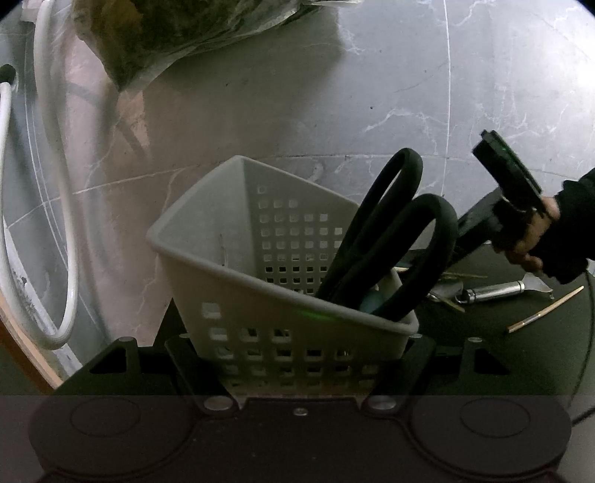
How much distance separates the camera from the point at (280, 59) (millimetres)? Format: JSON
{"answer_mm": 270}

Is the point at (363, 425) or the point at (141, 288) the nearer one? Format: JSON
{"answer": "point at (363, 425)"}

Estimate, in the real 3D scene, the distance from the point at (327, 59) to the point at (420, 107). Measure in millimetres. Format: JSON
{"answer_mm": 139}

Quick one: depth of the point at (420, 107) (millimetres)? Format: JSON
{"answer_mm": 308}

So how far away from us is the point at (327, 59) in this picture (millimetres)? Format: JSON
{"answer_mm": 273}

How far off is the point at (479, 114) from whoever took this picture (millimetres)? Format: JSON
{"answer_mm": 310}

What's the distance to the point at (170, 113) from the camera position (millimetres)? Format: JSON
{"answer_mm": 289}

